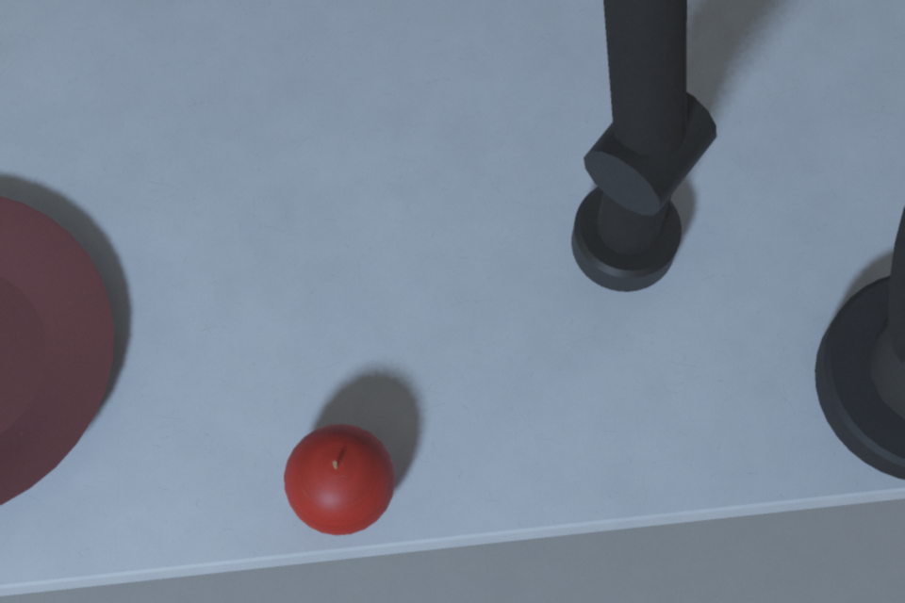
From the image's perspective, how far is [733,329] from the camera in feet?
3.46

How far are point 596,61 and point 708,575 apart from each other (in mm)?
887

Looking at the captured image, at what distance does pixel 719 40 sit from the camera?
3.727 ft

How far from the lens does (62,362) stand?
3.407ft

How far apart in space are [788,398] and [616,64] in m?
0.32

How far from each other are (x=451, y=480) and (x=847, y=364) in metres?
0.28

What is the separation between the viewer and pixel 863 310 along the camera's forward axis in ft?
3.36

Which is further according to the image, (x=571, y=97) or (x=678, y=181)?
(x=571, y=97)

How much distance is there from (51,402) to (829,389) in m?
0.53

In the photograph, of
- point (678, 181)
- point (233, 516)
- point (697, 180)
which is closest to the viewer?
point (678, 181)

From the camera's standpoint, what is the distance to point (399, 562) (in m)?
1.83

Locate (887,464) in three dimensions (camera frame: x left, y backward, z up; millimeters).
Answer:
(-290, -997, -108)

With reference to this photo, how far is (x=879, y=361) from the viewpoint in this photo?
987 mm

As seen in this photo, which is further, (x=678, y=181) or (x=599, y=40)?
(x=599, y=40)

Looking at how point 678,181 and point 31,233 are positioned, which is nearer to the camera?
point 678,181

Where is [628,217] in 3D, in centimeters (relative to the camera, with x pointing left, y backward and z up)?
(-11.5, -98.0, 5.5)

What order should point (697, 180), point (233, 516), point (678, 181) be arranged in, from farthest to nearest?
point (697, 180) > point (233, 516) > point (678, 181)

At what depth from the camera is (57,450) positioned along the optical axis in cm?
100.4

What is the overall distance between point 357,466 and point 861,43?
0.51 metres

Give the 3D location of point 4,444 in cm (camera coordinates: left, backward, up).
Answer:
(30.6, -102.0, -9.7)

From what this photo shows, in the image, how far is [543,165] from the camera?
110.0cm

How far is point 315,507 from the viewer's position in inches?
37.54

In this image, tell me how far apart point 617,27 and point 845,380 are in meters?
0.34
